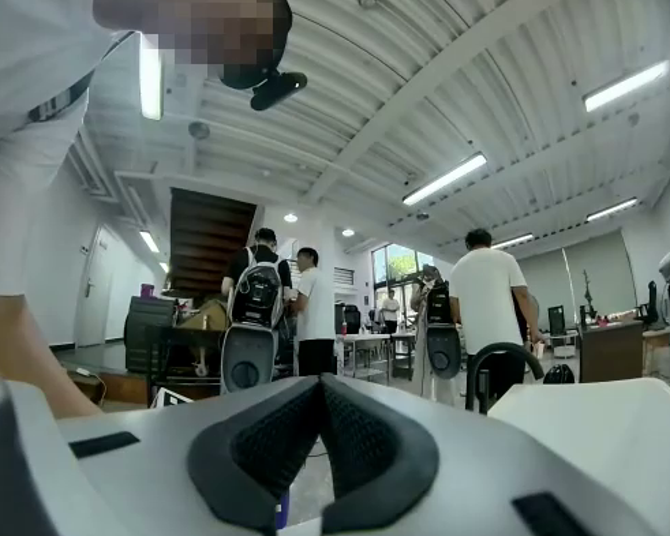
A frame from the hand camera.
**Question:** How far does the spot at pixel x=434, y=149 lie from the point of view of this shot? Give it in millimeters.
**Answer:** Looks like 2189 millimeters.

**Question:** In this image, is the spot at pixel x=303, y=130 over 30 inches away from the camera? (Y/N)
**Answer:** Y

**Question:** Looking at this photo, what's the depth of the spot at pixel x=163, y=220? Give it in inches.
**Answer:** Around 122.1 inches.

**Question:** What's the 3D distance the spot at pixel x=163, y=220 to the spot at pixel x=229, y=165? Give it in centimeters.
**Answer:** Straight line: 206.4 centimeters.

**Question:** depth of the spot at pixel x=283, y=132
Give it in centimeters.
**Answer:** 197.0 centimeters from the camera.

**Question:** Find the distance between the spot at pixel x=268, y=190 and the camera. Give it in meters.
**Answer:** It's 2.703 meters away.

